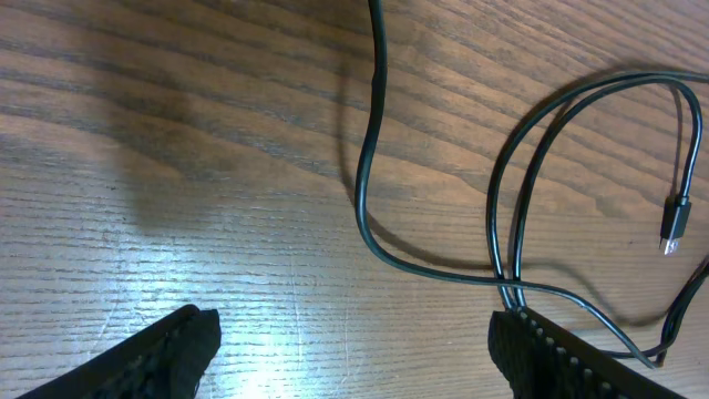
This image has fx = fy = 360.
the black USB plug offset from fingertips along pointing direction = 16.0 cm.
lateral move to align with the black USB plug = 23.3 cm right.
